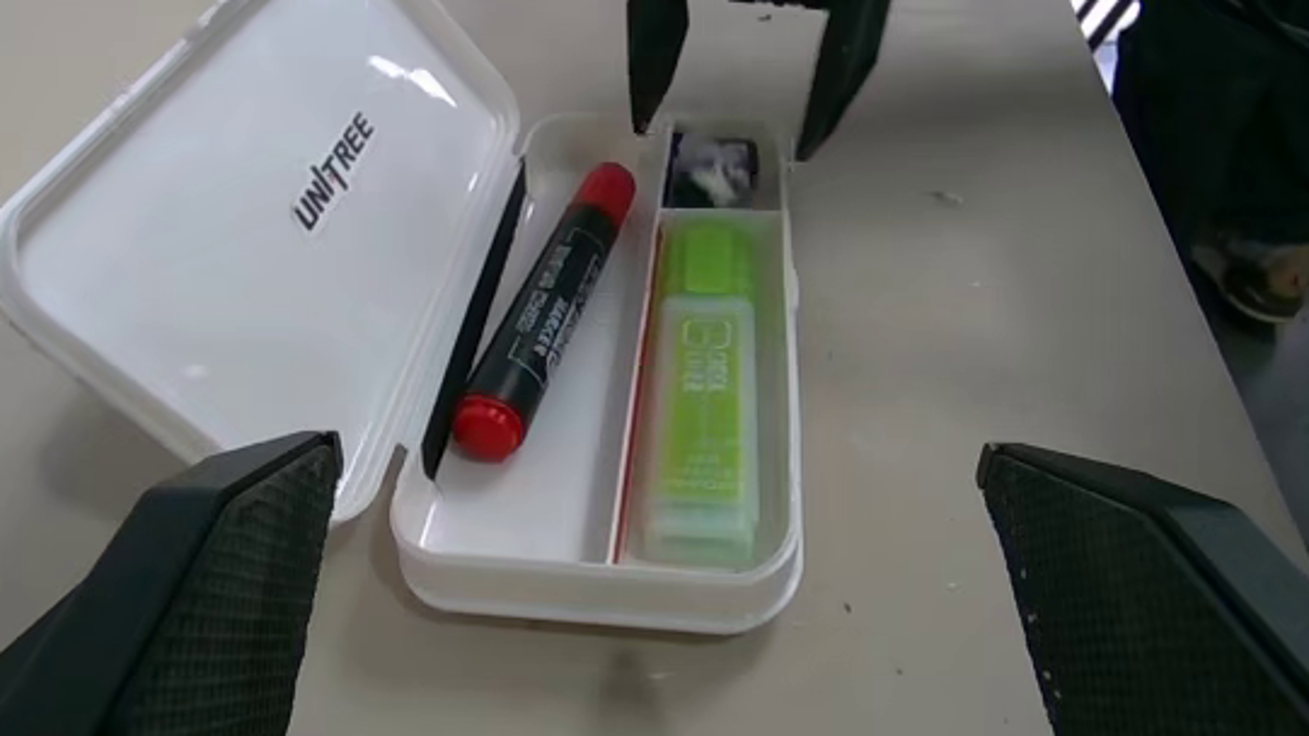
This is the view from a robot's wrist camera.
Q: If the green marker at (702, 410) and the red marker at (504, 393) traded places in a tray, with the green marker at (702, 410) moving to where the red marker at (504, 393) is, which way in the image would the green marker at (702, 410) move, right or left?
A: left
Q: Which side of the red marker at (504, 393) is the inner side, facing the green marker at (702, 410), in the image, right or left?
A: right
